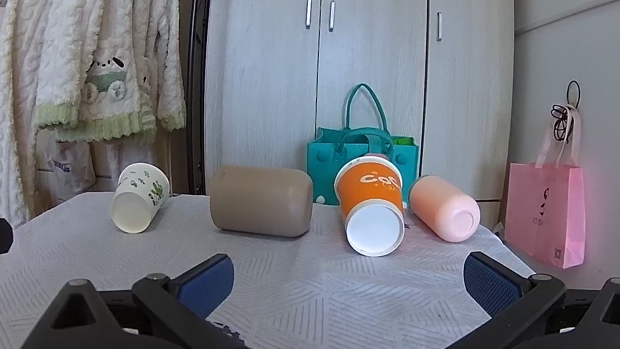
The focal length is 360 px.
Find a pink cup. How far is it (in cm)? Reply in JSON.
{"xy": [445, 208], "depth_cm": 39.0}
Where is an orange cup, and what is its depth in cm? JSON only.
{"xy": [372, 208], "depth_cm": 34.7}
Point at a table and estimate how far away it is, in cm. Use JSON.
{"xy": [324, 302], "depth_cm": 26.6}
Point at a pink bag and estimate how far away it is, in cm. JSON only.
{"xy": [547, 213], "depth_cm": 85.3}
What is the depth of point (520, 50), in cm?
113.0
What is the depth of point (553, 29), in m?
0.920
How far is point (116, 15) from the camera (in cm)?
65.5
